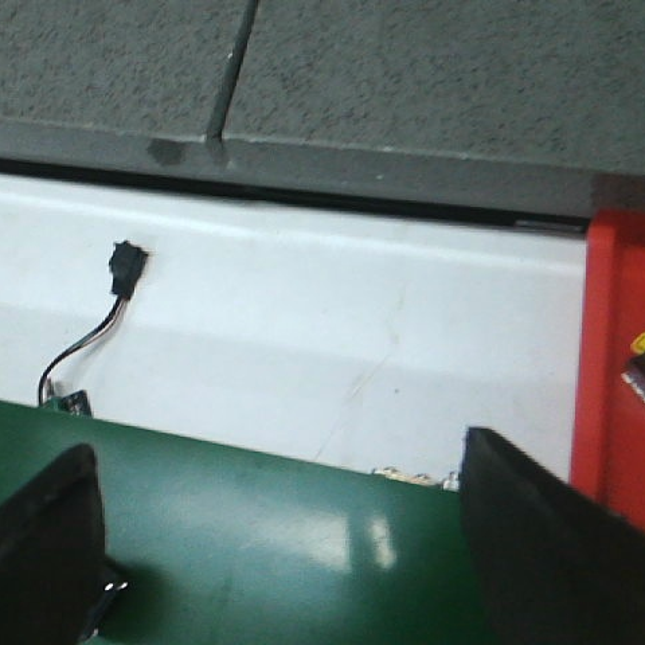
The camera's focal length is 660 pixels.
Query: Horizontal alignment with the red tray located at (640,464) requires moving which way, left or right?
Result: right
Query: Advance the TCP 0.37 m along its approach direction: would it remain short of the red tray? (yes/no)
Result: no
